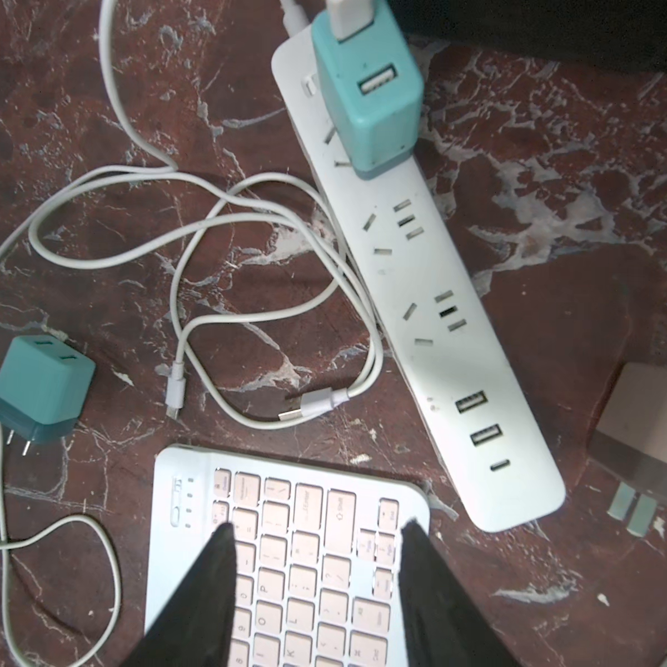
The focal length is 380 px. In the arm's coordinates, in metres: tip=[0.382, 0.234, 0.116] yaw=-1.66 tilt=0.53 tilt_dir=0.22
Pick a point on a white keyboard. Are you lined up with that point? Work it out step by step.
White keyboard: at (319, 522)
Where the gripper would land: (351, 441)
Gap right in the picture ≈ -0.017 m
Gap up in the picture ≈ -0.039 m
Picture right, in the arm's axes = (cos(yaw), sin(yaw)) = (cos(-1.66), sin(-1.66)) = (-0.089, -0.996)
Picture up, in the arm's axes = (-sin(yaw), cos(yaw)) = (0.996, -0.089)
Move = gap right × picture right + gap up × picture up = -0.017 × (-0.089, -0.996) + (-0.039) × (0.996, -0.089) = (-0.037, 0.020) m
New position = tip + move = (0.382, 0.234) + (-0.037, 0.020) = (0.345, 0.254) m
Distance to move = √((-0.037)² + 0.020²) = 0.042 m
Lined up (within 0.02 m)? 0.042 ≥ 0.02, so no
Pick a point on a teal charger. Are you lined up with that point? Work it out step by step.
Teal charger: at (41, 385)
Where the gripper would land: (351, 441)
Gap right in the picture ≈ -0.166 m
Gap up in the picture ≈ 0.025 m
Picture right, in the arm's axes = (cos(yaw), sin(yaw)) = (cos(-1.66), sin(-1.66)) = (-0.089, -0.996)
Picture up, in the arm's axes = (-sin(yaw), cos(yaw)) = (0.996, -0.089)
Move = gap right × picture right + gap up × picture up = -0.166 × (-0.089, -0.996) + 0.025 × (0.996, -0.089) = (0.040, 0.163) m
New position = tip + move = (0.382, 0.234) + (0.040, 0.163) = (0.422, 0.397) m
Distance to move = √(0.040² + 0.163²) = 0.168 m
Lined up (within 0.02 m)? 0.168 ≥ 0.02, so no
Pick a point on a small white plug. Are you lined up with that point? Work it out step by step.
Small white plug: at (174, 387)
Where the gripper would land: (351, 441)
Gap right in the picture ≈ -0.096 m
Gap up in the picture ≈ 0.023 m
Picture right, in the arm's axes = (cos(yaw), sin(yaw)) = (cos(-1.66), sin(-1.66)) = (-0.089, -0.996)
Picture up, in the arm's axes = (-sin(yaw), cos(yaw)) = (0.996, -0.089)
Move = gap right × picture right + gap up × picture up = -0.096 × (-0.089, -0.996) + 0.023 × (0.996, -0.089) = (0.031, 0.094) m
New position = tip + move = (0.382, 0.234) + (0.031, 0.094) = (0.413, 0.328) m
Distance to move = √(0.031² + 0.094²) = 0.099 m
Lined up (within 0.02 m)? 0.099 ≥ 0.02, so no
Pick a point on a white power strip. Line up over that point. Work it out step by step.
White power strip: at (456, 369)
Where the gripper would land: (351, 441)
Gap right in the picture ≈ 0.047 m
Gap up in the picture ≈ 0.036 m
Picture right, in the arm's axes = (cos(yaw), sin(yaw)) = (cos(-1.66), sin(-1.66)) = (-0.089, -0.996)
Picture up, in the arm's axes = (-sin(yaw), cos(yaw)) = (0.996, -0.089)
Move = gap right × picture right + gap up × picture up = 0.047 × (-0.089, -0.996) + 0.036 × (0.996, -0.089) = (0.032, -0.050) m
New position = tip + move = (0.382, 0.234) + (0.032, -0.050) = (0.414, 0.184) m
Distance to move = √(0.032² + (-0.050)²) = 0.059 m
Already lined up (within 0.02 m)? 0.059 ≥ 0.02, so no
